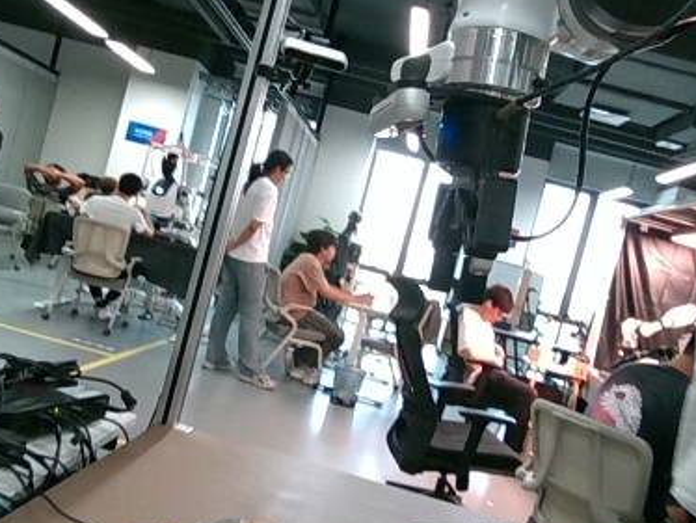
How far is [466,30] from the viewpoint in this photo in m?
0.60

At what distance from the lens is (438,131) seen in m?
0.64

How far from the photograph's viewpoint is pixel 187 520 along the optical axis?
1.01 metres

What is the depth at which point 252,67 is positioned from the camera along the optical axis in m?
1.35

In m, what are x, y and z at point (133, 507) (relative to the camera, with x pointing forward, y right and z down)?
(1.005, -0.301, 0.345)

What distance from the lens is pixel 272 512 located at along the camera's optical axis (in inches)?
43.82

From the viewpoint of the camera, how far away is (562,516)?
2259 mm

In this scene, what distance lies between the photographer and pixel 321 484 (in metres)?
1.30

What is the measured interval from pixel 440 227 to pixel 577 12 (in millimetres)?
211

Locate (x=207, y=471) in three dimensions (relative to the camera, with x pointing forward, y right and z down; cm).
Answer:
(122.1, -23.9, 35.9)

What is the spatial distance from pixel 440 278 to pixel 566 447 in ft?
6.07

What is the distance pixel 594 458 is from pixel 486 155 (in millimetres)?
1832

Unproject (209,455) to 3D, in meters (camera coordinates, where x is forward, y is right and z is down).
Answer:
(1.308, -0.252, 0.353)

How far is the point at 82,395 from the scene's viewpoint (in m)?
1.29

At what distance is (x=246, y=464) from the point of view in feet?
4.32
